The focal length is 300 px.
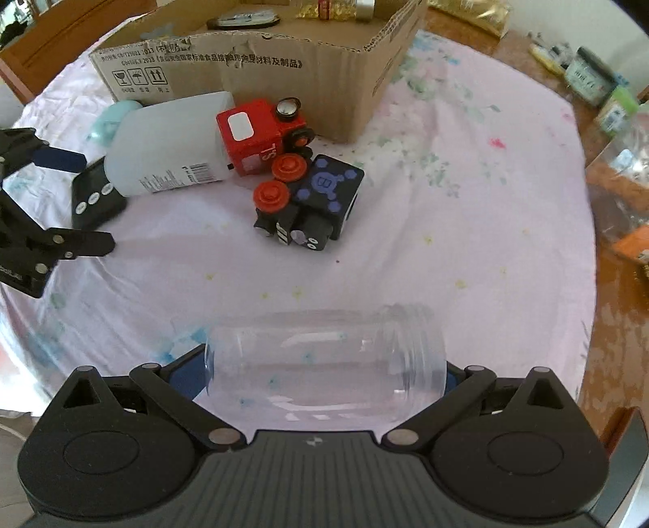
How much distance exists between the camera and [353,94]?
14.6 centimetres

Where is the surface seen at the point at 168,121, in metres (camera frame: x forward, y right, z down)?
(0.156, -0.092, -0.099)

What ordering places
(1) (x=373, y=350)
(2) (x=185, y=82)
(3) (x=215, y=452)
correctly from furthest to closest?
1. (2) (x=185, y=82)
2. (1) (x=373, y=350)
3. (3) (x=215, y=452)

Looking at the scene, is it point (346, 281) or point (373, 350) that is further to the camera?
point (346, 281)

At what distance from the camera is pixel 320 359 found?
0.387ft

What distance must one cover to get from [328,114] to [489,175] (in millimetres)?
124

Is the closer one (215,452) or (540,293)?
(215,452)

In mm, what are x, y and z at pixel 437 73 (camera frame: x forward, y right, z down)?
(228, 120, -201)

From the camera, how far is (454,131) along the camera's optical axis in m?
0.199

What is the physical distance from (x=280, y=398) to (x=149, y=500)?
85 millimetres

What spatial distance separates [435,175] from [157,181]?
18.3cm

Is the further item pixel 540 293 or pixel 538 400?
pixel 540 293

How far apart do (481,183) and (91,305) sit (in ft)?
0.916

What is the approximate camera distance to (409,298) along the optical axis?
0.518ft

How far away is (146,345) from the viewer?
0.496ft

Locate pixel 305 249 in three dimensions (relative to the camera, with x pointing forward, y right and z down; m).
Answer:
(0.168, -0.005, -0.016)

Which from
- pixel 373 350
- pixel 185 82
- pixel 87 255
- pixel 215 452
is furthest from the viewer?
pixel 185 82

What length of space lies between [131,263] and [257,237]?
8.5 centimetres

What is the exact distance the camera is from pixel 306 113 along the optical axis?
171mm

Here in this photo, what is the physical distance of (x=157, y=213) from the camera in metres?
0.178

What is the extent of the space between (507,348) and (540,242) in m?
0.084

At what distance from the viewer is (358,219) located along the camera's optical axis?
0.570 ft

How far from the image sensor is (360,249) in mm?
167
